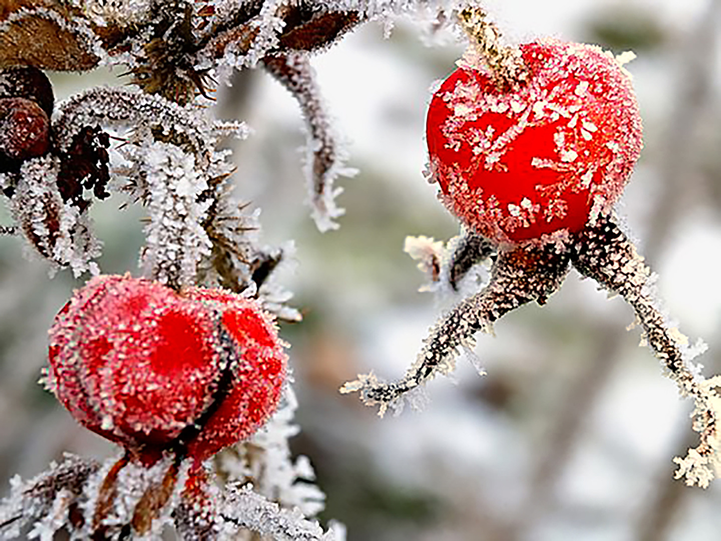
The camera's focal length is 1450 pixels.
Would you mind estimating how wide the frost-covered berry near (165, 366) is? The breadth of the frost-covered berry near (165, 366) is about 0.8 inches.
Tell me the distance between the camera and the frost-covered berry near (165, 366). The frost-covered berry near (165, 366) is at a depth of 4.9 inches.
